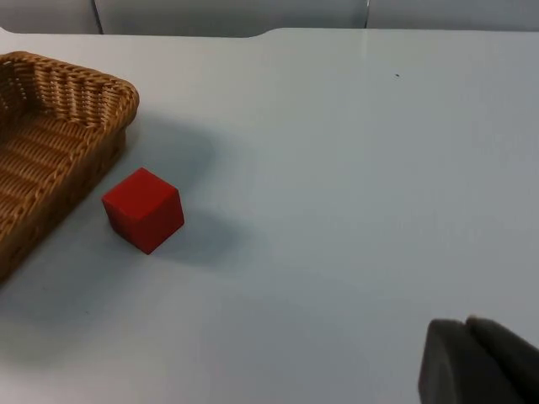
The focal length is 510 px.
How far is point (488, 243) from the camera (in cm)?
48.5
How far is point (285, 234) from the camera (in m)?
0.495
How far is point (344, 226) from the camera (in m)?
0.501
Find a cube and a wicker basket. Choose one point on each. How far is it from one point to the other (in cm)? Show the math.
Cube: pixel (143, 205), depth ≈ 45.6 cm
Wicker basket: pixel (66, 114), depth ≈ 60.3 cm
Offset across the image ≈ 16.6 cm
Depth offset = 60.3 − 45.6 = 14.7 cm
Total distance = √(offset across the image² + depth offset²) = √(16.6² + 14.7²) = 22.2 cm
